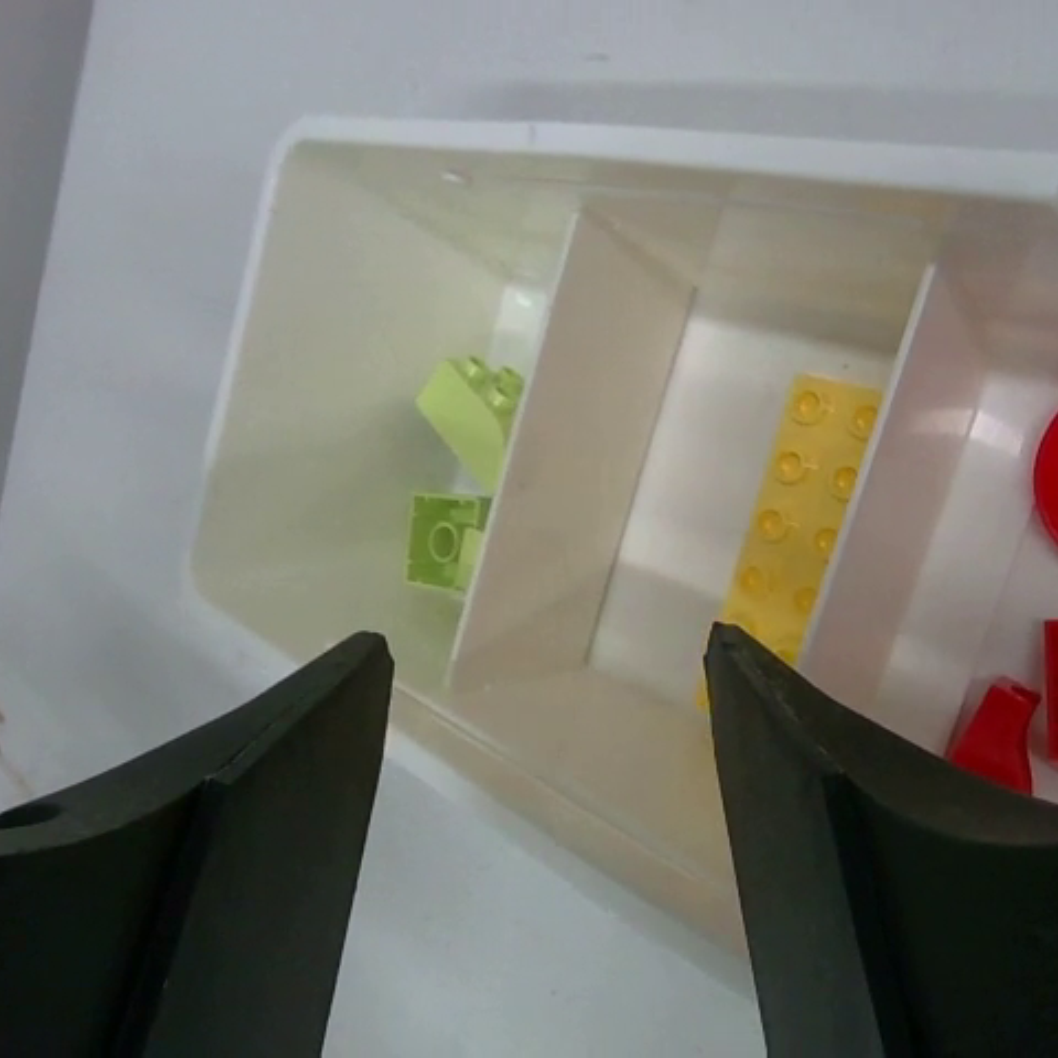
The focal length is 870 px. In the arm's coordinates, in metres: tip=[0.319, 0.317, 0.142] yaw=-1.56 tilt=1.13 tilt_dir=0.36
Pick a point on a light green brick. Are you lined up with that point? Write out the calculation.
Light green brick: at (444, 527)
Where the gripper would land if it went straight down: (799, 650)
Gap right in the image ≈ -0.108 m
Gap up in the image ≈ 0.041 m
Image right, in the arm's axes = (cos(yaw), sin(yaw)) = (cos(-1.56), sin(-1.56)) = (0.011, -1.000)
Image up, in the arm's axes = (-sin(yaw), cos(yaw)) = (1.000, 0.011)
Move = gap right * image right + gap up * image up = -0.108 * (0.011, -1.000) + 0.041 * (1.000, 0.011) = (0.040, 0.108) m
New position = tip + move = (0.319, 0.317) + (0.040, 0.108) = (0.359, 0.425) m
Distance to move = sqrt(0.040^2 + 0.108^2) = 0.115 m
Lined up (within 0.02 m)? 0.115 >= 0.02, so no
